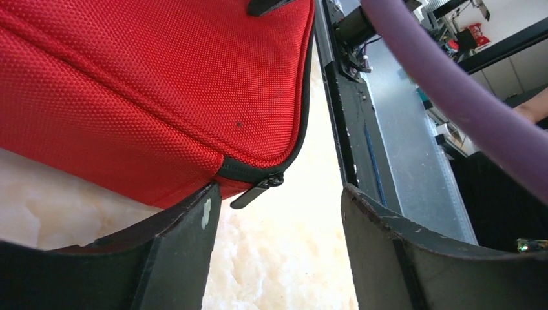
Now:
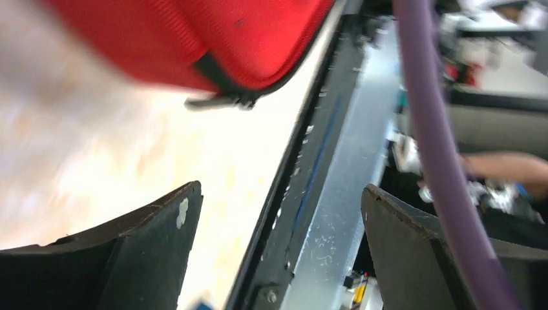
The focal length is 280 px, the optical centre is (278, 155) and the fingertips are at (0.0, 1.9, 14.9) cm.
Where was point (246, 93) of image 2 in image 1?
[271, 173]
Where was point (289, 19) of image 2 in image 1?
[277, 99]
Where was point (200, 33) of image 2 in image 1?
[212, 146]
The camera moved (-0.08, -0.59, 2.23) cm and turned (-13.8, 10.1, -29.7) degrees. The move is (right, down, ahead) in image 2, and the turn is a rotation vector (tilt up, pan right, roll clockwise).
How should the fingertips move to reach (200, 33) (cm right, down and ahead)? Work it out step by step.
In image 1: (212, 146)
Lens distortion: too large to triangulate
Depth by eye ~ 10.1 cm
Right of the camera = (x - centre x) * depth / focal length = (200 - 278) * 10.1 / 280 = -2.8 cm
Down from the camera = (y - centre y) * depth / focal length = (33 - 155) * 10.1 / 280 = -4.4 cm
Offset = (right, down, depth) - fingertips = (-2.8, -4.4, 10.1) - (0.0, 1.9, 14.9) = (-2.8, -6.3, -4.8) cm
Between the fingers? no
